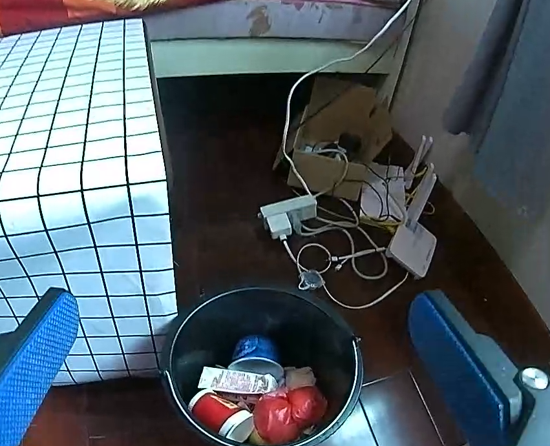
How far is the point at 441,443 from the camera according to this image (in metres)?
0.622

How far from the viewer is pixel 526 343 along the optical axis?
0.766 meters

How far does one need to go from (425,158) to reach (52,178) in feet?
3.278

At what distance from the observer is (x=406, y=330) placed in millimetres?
793

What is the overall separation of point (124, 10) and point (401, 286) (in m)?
0.862

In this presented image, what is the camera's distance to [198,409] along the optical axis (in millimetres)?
501

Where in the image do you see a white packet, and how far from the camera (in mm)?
(236,378), 553 mm

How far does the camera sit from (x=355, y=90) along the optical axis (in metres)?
1.116

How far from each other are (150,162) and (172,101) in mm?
967

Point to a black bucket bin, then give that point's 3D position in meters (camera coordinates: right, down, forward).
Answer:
[187,352], at (-0.116, 0.181, 0.518)

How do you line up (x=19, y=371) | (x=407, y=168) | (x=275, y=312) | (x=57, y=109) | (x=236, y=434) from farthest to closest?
(x=407, y=168) → (x=275, y=312) → (x=236, y=434) → (x=57, y=109) → (x=19, y=371)

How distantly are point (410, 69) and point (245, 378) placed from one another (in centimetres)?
95.6

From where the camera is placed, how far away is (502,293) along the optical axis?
33.02 inches

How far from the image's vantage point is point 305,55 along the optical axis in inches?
38.07

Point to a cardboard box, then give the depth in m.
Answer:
[342, 126], 1.169 m

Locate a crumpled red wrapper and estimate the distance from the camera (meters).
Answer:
[291,407], 0.494 meters

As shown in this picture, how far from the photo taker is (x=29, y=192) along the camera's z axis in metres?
0.332

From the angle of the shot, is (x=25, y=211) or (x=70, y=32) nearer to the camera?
(x=25, y=211)

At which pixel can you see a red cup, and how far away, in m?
(216, 410), 0.492 m

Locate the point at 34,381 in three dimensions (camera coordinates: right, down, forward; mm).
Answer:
(-58, 42, 80)

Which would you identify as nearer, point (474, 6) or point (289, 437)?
point (289, 437)

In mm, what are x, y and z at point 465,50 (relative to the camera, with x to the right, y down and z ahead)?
(490, -417, 851)

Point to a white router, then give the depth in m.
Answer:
(413, 243), 0.919 m
